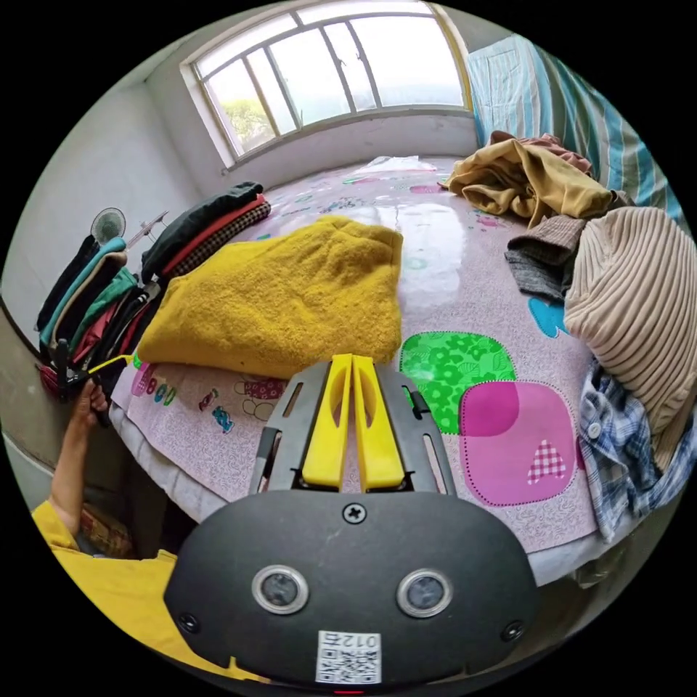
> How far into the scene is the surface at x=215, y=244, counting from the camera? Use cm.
~65.4cm
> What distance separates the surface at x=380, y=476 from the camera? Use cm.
~5.8cm
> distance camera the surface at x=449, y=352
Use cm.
~21.2cm
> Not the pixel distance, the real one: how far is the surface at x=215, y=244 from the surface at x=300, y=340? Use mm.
~789mm
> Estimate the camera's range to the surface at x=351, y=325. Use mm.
~213mm
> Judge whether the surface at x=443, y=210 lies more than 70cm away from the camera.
no
